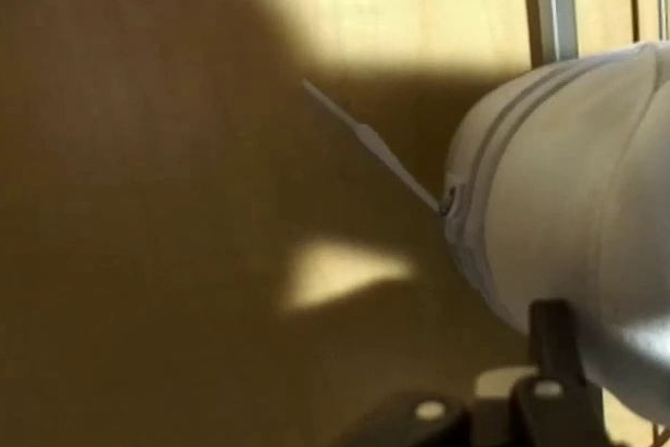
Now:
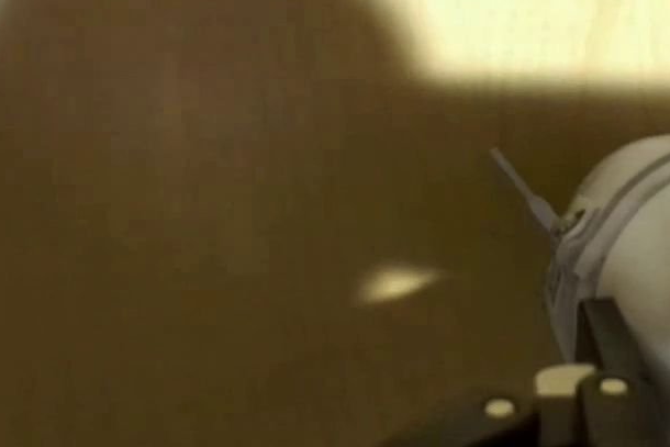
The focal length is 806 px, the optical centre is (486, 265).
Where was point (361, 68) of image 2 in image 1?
[175, 18]
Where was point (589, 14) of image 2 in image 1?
out of view
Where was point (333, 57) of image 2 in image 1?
[141, 8]
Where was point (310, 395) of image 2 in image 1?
[171, 369]
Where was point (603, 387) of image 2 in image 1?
on the gripper
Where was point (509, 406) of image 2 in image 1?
on the gripper
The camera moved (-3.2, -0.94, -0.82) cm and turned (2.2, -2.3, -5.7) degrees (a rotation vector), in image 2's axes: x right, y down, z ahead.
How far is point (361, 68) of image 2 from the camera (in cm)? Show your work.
Same point in image 1: (175, 18)
Lens distortion: small
Without the rotation = (175, 18) rotated by (-2.2, 2.3, 5.7) degrees = (239, 27)
Disparity in x = 239 - 361 = -122 px
Pixels from centre = 239 - 486 = -247 px
Depth = (focal length * move right - pixels from centre * move ahead) / disparity = (806 * (-3.2) - (-247) * (-0.82)) / (-122) = (-2579.2 - 202.54) / (-122) = -2781.74 / (-122) = 22.8 cm
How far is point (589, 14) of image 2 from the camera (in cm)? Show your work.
Same point in image 1: out of view, so can't triangulate
Depth ≈ 24.5 cm
